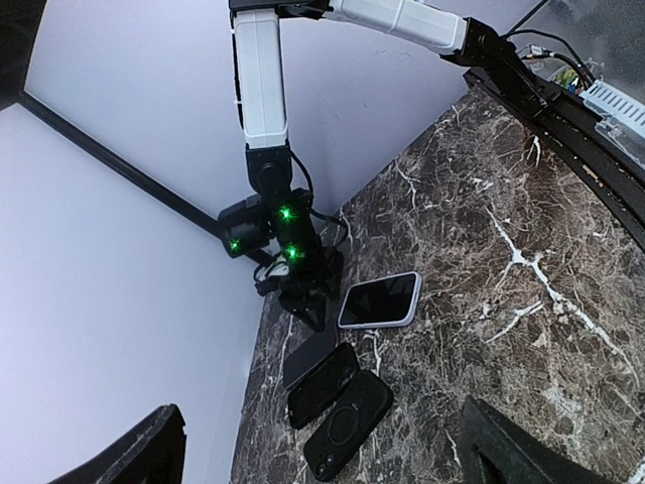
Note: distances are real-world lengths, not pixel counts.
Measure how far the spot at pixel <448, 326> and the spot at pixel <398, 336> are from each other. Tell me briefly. It's about 3 inches.
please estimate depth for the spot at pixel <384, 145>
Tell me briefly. Its depth is about 30 inches.
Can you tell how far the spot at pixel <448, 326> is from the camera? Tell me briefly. Estimated at 14 inches.
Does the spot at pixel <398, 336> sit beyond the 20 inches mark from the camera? no
